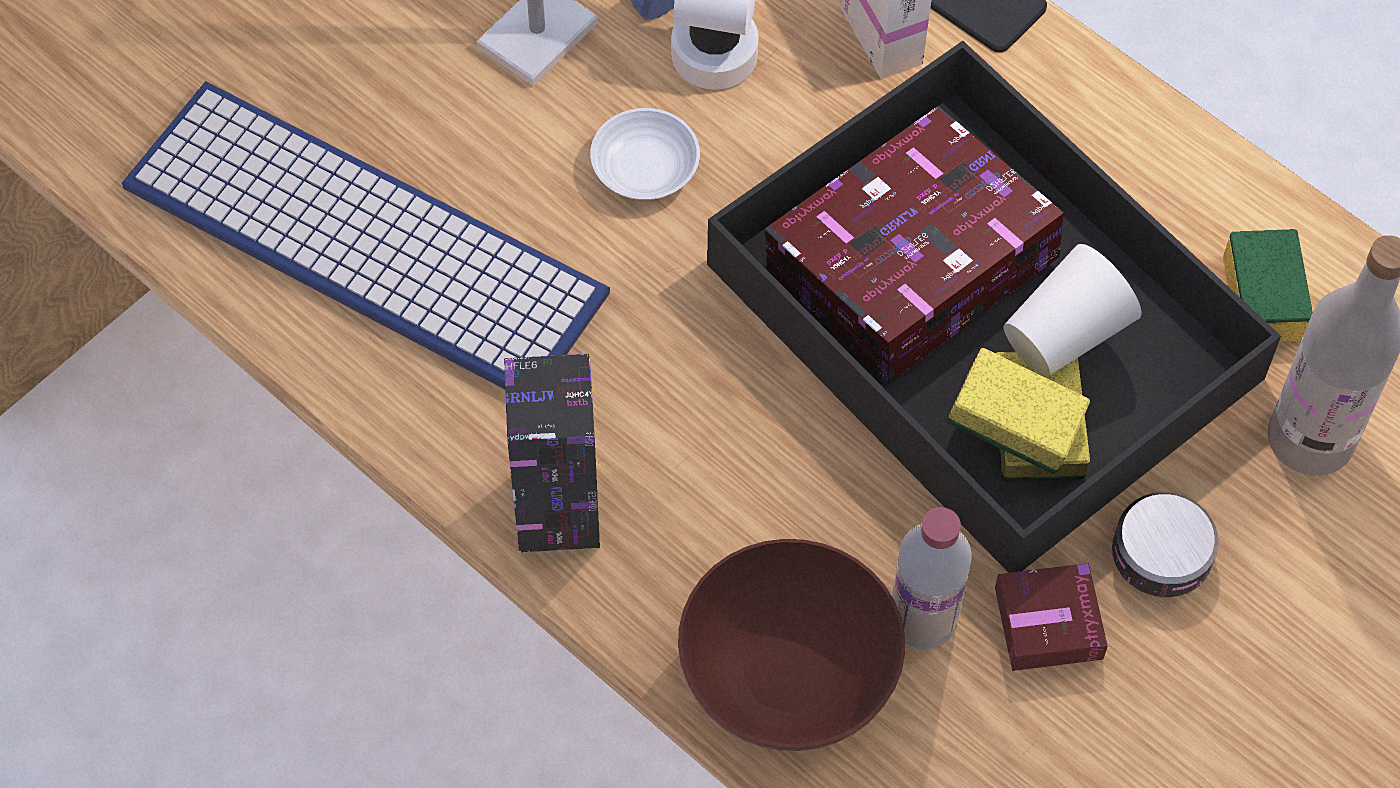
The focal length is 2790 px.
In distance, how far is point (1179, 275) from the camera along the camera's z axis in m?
2.441

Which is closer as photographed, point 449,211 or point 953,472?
point 953,472

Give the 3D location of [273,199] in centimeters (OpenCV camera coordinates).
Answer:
(-38.1, -17.4, 249.8)

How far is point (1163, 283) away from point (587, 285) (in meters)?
0.509

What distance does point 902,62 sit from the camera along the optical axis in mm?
2580

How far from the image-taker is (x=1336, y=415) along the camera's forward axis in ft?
7.546

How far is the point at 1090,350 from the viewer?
2448mm

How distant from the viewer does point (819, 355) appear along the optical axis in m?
2.401

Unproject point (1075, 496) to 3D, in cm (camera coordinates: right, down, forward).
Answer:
(30.9, 8.4, 229.7)

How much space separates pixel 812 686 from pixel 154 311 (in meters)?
1.444

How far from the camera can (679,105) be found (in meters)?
2.573

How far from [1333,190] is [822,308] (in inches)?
53.20

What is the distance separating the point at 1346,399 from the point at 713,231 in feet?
1.827

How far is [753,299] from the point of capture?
244.9 cm

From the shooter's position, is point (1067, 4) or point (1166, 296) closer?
point (1166, 296)

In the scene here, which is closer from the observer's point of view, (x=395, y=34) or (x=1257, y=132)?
(x=395, y=34)

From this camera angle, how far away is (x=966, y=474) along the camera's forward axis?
2.306 m
